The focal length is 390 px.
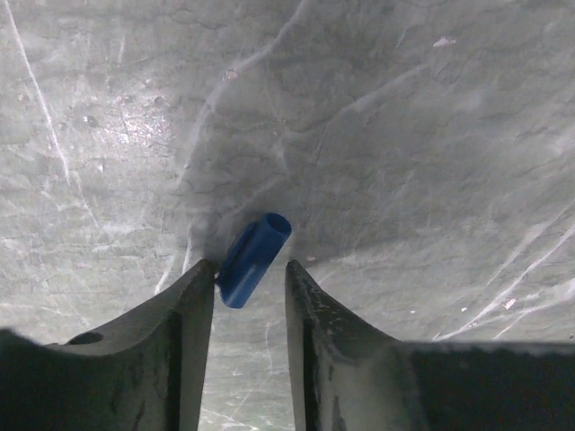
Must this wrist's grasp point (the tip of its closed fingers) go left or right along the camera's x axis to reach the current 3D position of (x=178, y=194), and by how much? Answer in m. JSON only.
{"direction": "left", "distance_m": 0.022}

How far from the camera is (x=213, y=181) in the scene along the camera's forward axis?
125 mm

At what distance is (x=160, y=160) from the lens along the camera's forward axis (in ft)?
0.391

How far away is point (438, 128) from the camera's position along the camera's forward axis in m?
0.119

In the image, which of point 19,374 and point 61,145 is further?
point 61,145

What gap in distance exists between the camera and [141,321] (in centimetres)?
8.2

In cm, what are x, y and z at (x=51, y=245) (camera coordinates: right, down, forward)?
(-8.8, 1.1, 13.9)

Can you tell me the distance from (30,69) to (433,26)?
0.106 meters

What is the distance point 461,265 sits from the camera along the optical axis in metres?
0.158

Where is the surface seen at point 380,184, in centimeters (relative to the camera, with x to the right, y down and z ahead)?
(3.1, -1.0, 13.1)

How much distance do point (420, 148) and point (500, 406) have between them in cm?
10.1

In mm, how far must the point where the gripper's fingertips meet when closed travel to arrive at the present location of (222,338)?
54

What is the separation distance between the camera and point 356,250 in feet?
0.489

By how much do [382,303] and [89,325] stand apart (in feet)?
0.431

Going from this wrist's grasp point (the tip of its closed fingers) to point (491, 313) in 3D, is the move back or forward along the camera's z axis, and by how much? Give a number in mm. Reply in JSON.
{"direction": "forward", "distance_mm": 32}

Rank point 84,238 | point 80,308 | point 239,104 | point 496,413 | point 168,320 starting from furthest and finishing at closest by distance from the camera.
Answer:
point 80,308
point 84,238
point 239,104
point 168,320
point 496,413

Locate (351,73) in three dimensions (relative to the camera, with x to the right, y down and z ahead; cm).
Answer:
(1.7, -3.9, 10.6)

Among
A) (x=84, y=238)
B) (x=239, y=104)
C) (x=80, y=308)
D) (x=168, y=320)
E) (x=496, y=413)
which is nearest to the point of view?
(x=496, y=413)

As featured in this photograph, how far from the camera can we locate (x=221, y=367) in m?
0.197

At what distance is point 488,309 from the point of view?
0.178 m

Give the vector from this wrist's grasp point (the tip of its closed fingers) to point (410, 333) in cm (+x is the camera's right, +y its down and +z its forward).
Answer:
(7.2, 3.8, 3.8)

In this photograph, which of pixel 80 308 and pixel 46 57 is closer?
pixel 46 57

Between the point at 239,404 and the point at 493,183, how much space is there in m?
0.181

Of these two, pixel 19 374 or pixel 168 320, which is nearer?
pixel 19 374

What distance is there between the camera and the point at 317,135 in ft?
0.385

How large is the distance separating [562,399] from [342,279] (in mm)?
128

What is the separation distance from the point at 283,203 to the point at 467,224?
6.9 cm
